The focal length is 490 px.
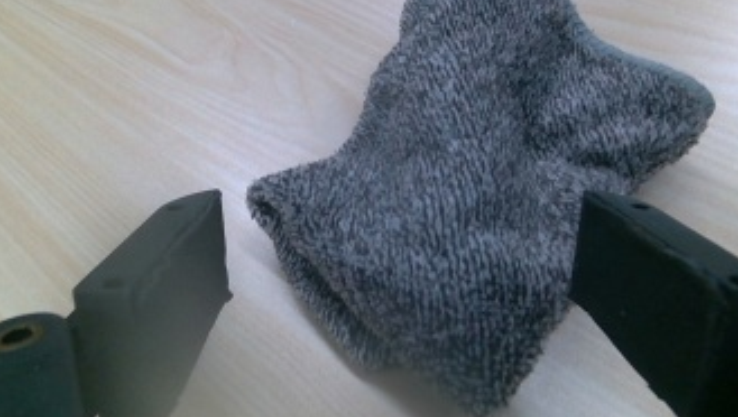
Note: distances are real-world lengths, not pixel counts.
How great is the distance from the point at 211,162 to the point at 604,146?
0.145 metres

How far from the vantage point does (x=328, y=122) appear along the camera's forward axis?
20.3 cm

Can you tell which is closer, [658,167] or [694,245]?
[694,245]

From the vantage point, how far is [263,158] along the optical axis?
0.196 meters

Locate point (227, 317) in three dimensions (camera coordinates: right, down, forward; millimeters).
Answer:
(-48, 37, 165)

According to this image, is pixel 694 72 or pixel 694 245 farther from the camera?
pixel 694 72

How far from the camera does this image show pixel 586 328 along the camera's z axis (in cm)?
15.7

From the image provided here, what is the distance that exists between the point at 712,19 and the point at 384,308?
0.679ft

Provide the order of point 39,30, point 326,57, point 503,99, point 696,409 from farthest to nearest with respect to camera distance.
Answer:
point 39,30, point 326,57, point 503,99, point 696,409

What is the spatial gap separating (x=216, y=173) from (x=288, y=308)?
65mm

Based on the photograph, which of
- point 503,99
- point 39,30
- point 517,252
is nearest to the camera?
point 517,252

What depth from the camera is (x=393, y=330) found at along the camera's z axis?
127 millimetres

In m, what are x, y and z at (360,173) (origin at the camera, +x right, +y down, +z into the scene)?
(-0.003, -0.011, 0.153)

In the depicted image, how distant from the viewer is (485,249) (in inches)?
4.91

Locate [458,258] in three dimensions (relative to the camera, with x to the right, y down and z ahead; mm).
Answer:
(22, 13, 124)

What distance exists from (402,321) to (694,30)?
0.195 m

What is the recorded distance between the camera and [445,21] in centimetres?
16.3

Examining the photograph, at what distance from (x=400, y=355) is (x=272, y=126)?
0.375 feet

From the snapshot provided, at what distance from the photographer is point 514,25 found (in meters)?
0.163

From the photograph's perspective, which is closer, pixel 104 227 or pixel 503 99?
pixel 503 99

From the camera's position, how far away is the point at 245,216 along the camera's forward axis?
0.183 m

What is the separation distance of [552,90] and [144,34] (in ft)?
0.641

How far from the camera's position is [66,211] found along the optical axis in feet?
0.622
